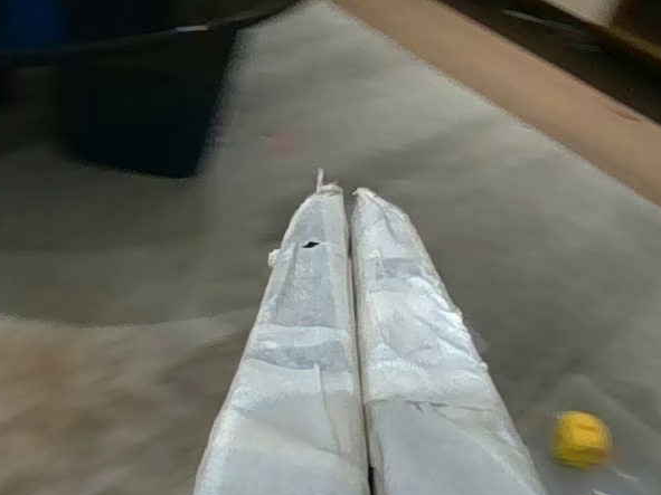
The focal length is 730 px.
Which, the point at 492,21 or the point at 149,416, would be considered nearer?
the point at 149,416

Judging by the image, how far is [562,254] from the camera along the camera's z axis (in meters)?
1.248

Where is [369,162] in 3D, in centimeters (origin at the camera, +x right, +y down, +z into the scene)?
(6.7, -15.3, 132.9)

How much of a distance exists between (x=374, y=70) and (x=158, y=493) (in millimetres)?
1088

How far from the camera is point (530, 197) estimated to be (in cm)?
135.7

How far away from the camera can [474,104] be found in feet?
5.182

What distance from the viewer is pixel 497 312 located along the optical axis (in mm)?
1106

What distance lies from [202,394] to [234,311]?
149 millimetres

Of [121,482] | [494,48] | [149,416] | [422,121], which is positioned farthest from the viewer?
[494,48]

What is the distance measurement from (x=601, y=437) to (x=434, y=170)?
603 millimetres

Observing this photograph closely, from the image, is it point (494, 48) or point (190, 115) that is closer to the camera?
point (190, 115)

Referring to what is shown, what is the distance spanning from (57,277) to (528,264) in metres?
0.736

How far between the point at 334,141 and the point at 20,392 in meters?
0.748

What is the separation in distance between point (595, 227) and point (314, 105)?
57.2 centimetres

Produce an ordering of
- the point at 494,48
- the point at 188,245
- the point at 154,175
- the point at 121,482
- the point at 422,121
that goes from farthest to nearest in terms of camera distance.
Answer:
the point at 494,48, the point at 422,121, the point at 154,175, the point at 188,245, the point at 121,482

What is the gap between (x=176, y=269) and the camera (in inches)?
40.62

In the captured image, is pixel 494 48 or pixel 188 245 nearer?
pixel 188 245

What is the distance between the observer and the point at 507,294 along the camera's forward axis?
1.141 m

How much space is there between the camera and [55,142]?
118.2cm

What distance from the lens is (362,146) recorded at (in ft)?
4.467

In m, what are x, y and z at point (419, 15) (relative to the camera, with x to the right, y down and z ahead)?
(0.224, -0.596, 1.882)

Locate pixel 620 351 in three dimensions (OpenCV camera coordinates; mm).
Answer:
(425, 155, 1101)

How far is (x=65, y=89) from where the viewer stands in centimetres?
107.0
